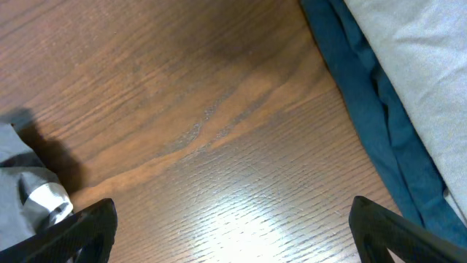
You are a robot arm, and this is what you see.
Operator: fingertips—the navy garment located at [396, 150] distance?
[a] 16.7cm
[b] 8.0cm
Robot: [a]
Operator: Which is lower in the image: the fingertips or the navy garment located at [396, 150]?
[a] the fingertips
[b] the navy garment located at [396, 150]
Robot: [a]
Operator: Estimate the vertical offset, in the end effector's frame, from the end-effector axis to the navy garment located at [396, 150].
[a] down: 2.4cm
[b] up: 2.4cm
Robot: [a]
